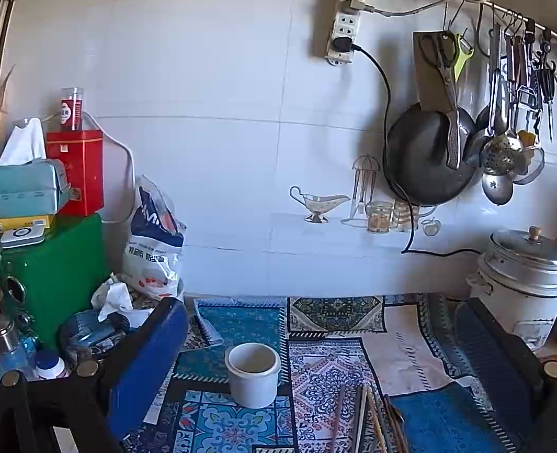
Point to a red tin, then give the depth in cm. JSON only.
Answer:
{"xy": [78, 170], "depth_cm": 60.3}

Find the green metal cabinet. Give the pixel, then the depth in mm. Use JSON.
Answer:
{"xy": [59, 270], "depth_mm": 516}

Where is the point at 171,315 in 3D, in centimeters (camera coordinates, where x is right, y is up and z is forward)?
(-3.9, -3.2, 10.8)

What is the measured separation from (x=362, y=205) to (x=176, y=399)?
56.0cm

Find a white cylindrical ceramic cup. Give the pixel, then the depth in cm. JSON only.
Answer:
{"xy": [253, 375], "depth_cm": 46.8}

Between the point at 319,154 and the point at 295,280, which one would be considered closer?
the point at 319,154

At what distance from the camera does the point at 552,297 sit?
48.6cm

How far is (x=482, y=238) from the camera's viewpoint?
28.40 inches

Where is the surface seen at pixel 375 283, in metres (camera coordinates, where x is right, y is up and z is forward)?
(0.237, -0.142, 0.763)

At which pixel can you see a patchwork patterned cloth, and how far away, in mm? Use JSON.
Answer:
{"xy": [227, 432], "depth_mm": 444}

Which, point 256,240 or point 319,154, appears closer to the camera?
point 319,154

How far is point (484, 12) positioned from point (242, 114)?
2.048ft

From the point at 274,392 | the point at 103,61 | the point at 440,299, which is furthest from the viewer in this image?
the point at 440,299

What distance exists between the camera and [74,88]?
0.577 m

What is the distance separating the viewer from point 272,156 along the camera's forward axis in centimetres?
67.4

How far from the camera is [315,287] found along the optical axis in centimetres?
76.9

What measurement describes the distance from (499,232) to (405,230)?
0.242 metres

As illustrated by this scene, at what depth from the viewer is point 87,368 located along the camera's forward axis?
0.248 ft

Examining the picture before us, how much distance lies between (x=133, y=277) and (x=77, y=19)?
0.656m

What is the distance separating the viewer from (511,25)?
1.600 feet

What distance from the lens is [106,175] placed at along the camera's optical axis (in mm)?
691
